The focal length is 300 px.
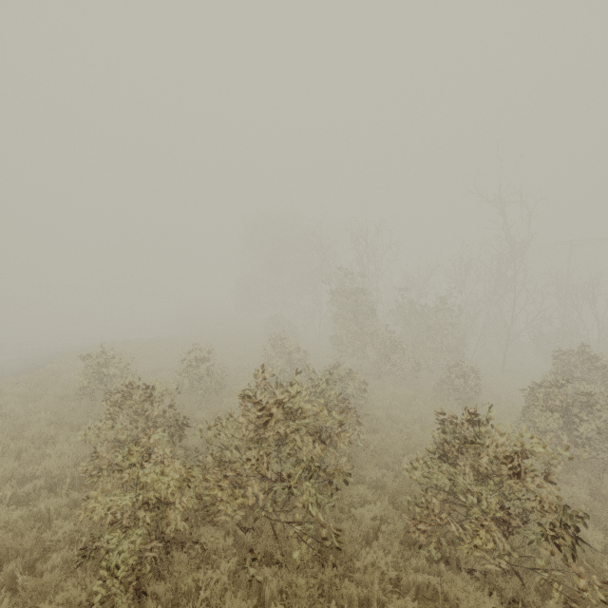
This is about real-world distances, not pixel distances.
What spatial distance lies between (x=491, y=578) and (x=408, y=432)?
5.51 m

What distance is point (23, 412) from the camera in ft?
30.3

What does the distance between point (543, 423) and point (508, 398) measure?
7.37 metres

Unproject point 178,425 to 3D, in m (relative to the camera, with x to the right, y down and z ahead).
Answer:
(-2.85, 2.74, 6.89)

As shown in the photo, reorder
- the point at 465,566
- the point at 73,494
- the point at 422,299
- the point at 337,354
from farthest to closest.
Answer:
the point at 422,299 → the point at 337,354 → the point at 73,494 → the point at 465,566

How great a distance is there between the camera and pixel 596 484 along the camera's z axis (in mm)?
8125

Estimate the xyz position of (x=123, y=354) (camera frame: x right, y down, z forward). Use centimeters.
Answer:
(-666, 188, 1125)

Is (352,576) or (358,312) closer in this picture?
(352,576)

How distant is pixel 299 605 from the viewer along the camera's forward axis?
439cm

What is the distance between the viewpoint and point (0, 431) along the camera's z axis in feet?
27.8

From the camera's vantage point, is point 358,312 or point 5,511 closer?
point 5,511

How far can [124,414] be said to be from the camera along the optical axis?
23.2 ft

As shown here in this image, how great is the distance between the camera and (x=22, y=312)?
1377 inches

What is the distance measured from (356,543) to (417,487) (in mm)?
2119

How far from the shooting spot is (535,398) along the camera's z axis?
956cm

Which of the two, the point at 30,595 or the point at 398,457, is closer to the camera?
the point at 30,595

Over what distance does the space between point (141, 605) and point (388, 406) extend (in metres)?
10.7

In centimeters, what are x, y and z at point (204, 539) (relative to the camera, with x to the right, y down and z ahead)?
(-166, 394, 510)

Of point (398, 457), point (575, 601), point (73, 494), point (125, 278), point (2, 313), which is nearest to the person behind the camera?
point (575, 601)

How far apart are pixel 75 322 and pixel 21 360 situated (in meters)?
16.9

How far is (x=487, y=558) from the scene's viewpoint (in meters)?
4.41

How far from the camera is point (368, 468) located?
7801 millimetres

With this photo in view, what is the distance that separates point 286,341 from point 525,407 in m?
9.68
